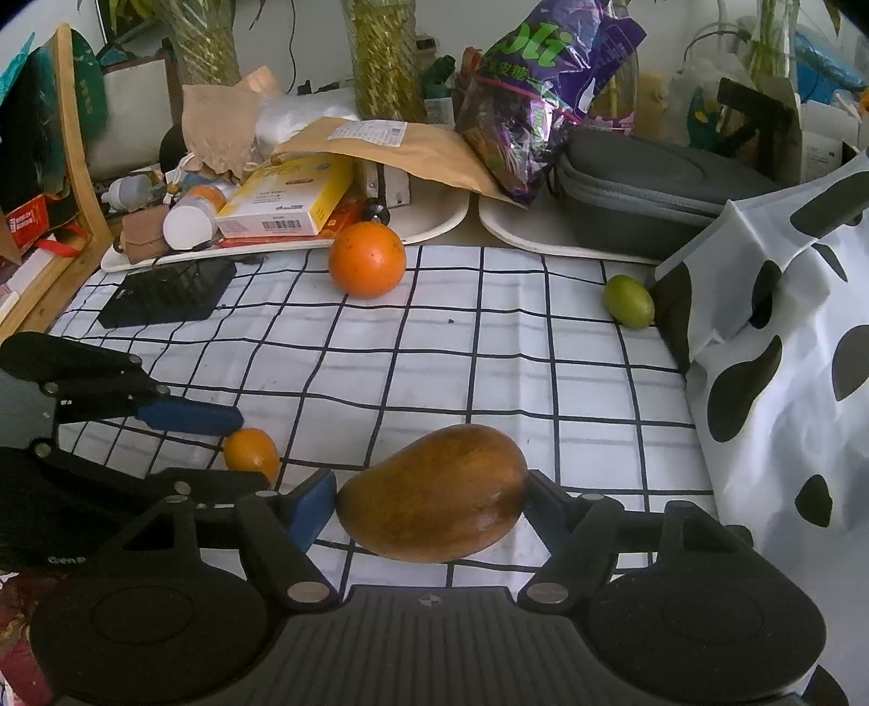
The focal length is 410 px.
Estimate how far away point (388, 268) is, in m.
0.25
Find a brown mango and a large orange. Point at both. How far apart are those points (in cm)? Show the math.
Brown mango: pixel (448, 496), depth ≈ 11.8 cm
Large orange: pixel (366, 256), depth ≈ 24.5 cm
Offset across the image ≈ 12.0 cm
Depth offset = 24.5 − 11.8 = 12.7 cm
Straight-line distance = √(offset across the image² + depth offset²) = √(12.0² + 12.7²) = 17.5 cm
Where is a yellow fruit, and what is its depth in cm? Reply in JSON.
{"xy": [249, 449], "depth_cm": 18.3}
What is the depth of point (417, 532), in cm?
11.8
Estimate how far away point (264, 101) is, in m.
0.36
